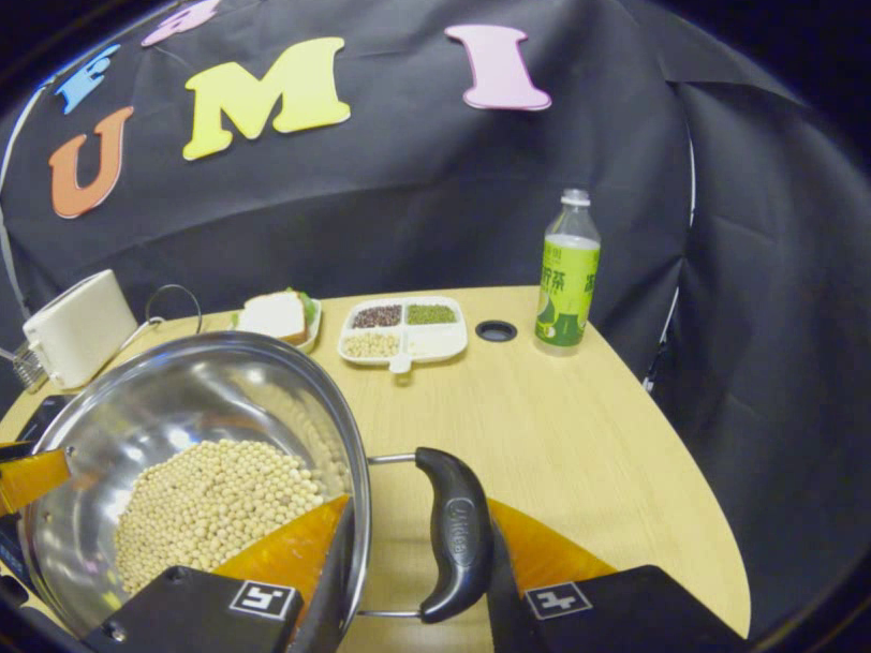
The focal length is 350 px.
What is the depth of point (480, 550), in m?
0.093
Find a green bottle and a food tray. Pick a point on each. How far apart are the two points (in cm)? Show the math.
Green bottle: at (572, 247), depth ≈ 30.4 cm
Food tray: at (429, 341), depth ≈ 42.0 cm
Difference in the image plane ≈ 17.4 cm
Depth difference = 42.0 - 30.4 = 11.6 cm
Distance = √(difference in the image plane² + depth difference²) = √(17.4² + 11.6²) = 20.9 cm
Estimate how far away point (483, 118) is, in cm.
47.4
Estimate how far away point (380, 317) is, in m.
0.486
